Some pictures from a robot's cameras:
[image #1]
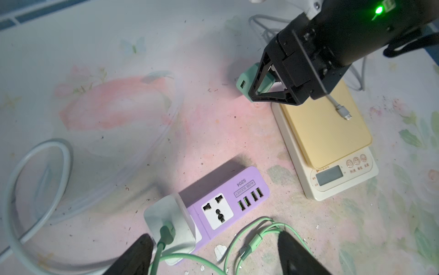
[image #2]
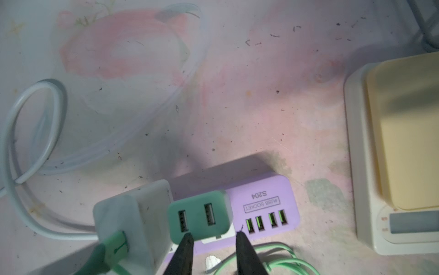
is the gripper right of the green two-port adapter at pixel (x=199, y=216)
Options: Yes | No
Yes
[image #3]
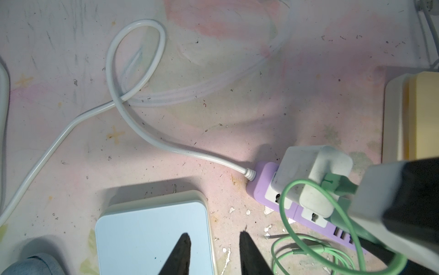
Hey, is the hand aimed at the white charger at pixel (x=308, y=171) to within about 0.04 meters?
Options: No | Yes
No
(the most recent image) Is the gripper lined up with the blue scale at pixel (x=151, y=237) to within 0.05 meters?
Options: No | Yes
No
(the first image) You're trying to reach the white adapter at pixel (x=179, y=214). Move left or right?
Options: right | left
left
